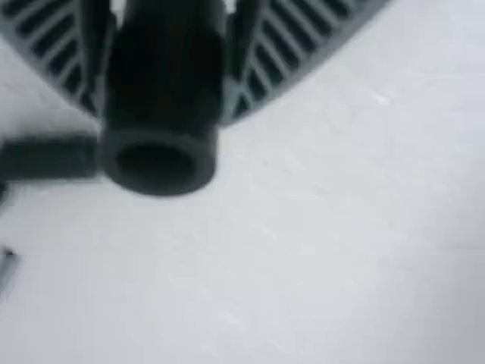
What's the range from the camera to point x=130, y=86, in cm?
about 6.2 centimeters
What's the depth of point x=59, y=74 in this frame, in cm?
about 6.1 centimeters
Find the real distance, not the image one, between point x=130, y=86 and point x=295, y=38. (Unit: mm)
about 30 millimeters
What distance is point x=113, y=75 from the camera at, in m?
about 0.064 meters
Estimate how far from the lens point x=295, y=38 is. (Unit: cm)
about 5.6 centimeters
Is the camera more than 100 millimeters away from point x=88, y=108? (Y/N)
N
